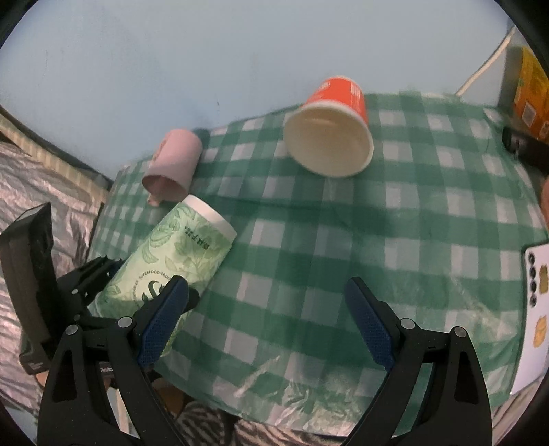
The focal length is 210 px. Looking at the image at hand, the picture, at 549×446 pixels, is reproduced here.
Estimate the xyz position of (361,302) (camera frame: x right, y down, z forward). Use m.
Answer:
(0.045, 0.038, 0.089)

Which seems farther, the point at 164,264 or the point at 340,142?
the point at 340,142

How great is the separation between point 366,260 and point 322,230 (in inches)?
2.07

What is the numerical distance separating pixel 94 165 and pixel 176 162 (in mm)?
506

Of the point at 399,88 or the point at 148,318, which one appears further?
the point at 399,88

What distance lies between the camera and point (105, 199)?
0.543 m

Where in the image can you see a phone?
[538,302]

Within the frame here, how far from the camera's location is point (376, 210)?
0.185 metres

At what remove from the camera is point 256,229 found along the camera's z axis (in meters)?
0.232

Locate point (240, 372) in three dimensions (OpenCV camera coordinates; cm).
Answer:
(-2.7, 15.0, 17.4)

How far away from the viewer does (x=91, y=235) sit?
54.7 cm

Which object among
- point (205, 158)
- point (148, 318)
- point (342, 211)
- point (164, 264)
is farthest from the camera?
point (205, 158)

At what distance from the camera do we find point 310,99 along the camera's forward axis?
0.175m

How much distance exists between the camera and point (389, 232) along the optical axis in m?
0.172

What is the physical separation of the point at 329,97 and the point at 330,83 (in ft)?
0.154

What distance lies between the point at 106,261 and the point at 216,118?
28.5cm

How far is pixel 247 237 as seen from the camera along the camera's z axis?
0.233 metres

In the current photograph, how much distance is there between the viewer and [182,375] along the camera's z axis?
0.192m
